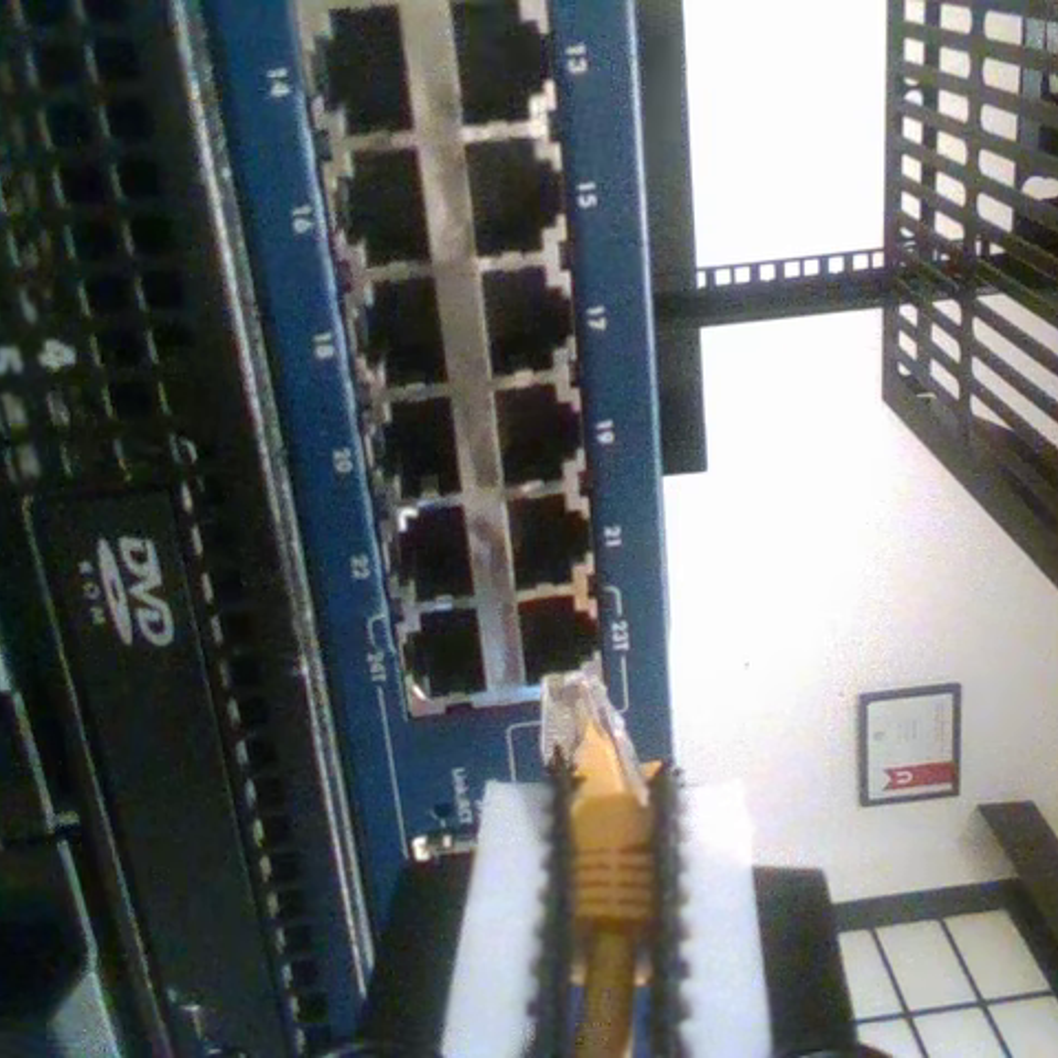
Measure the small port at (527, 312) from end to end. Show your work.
True span ≈ 1.2 cm
Edge pixels: (523, 270), (534, 369)
Span in pixels = √((534 - 523)² + (369 - 270)²) = 100 px
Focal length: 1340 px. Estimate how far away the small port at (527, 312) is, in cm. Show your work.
Depth = focal length · true span / span in pixels = 1340 · 1.2 / 100 = 16.1 cm
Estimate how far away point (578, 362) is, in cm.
15.8
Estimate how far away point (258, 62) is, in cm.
14.0
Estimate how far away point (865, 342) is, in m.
2.926
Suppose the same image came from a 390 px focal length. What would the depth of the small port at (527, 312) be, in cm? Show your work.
Depth = focal length · true span / span in pixels = 390 · 1.2 / 100 = 4.7 cm
